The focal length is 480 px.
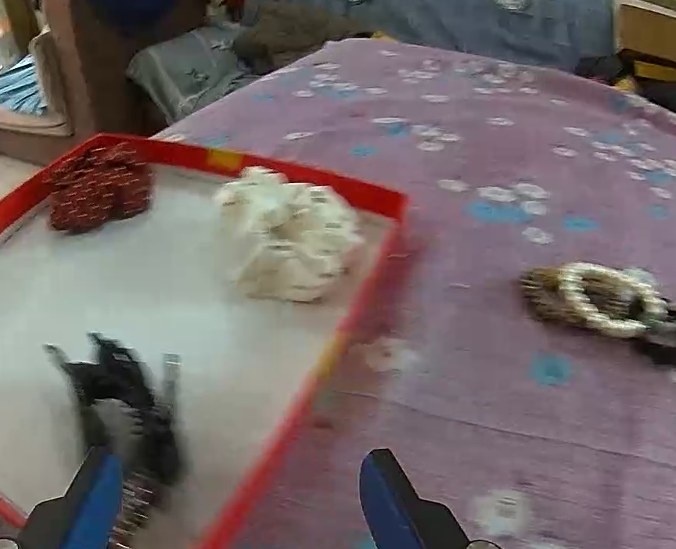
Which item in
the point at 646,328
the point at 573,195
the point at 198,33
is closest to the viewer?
the point at 646,328

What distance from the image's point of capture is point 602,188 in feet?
1.24

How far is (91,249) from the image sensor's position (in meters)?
0.28

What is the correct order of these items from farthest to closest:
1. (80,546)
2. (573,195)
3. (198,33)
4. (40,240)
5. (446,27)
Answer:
(198,33)
(446,27)
(573,195)
(40,240)
(80,546)

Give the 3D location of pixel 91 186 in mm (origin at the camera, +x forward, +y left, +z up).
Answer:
(285, 160, 62)

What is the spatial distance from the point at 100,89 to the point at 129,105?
0.15 m

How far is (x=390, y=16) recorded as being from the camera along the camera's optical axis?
1.54 meters

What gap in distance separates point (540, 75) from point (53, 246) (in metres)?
0.61

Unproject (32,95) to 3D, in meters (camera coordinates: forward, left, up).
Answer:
(1.843, 1.391, 0.915)

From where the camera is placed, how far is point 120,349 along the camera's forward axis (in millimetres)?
193

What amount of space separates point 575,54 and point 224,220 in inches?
58.88

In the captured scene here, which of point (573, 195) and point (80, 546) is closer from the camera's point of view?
point (80, 546)

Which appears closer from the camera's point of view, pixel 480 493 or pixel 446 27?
pixel 480 493

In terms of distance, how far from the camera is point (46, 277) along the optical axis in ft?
0.85

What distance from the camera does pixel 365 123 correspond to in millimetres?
446

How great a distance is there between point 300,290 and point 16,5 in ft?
12.49

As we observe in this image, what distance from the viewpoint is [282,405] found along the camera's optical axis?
0.676 feet

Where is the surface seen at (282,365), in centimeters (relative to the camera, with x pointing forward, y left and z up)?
(22.3, 2.6, -4.3)

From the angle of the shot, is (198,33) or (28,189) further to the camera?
(198,33)

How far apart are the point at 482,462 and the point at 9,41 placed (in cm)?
388.1

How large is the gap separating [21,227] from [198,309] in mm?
174

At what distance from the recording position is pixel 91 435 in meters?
0.18

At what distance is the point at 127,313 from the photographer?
24.0 cm
